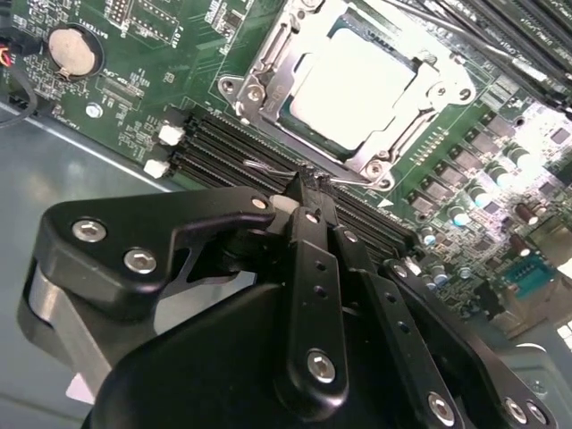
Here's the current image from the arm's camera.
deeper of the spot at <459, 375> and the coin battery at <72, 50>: coin battery at <72, 50>
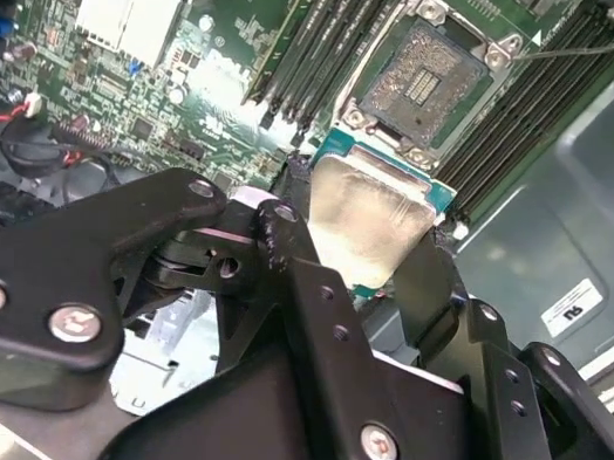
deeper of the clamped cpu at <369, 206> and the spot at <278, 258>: clamped cpu at <369, 206>
